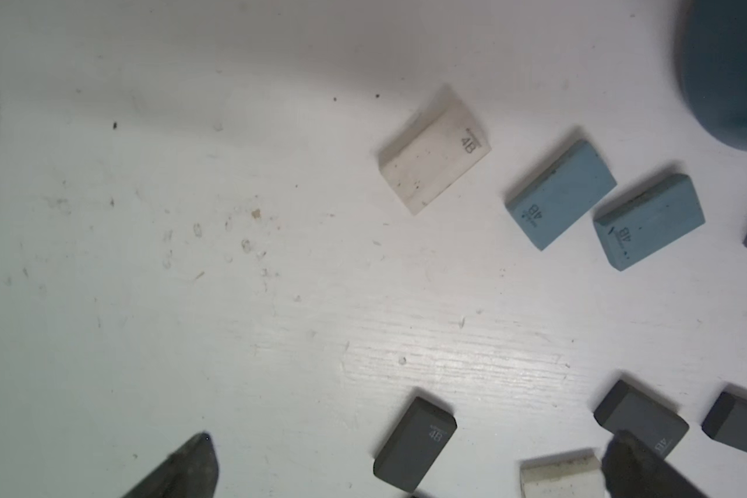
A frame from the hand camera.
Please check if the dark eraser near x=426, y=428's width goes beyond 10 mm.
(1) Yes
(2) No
1

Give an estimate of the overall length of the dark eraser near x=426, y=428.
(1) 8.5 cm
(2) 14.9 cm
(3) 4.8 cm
3

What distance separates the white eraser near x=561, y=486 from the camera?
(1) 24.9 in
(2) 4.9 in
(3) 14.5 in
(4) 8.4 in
4

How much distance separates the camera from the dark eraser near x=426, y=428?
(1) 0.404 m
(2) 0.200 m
2

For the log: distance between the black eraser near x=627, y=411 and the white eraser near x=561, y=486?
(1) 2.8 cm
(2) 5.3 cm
2

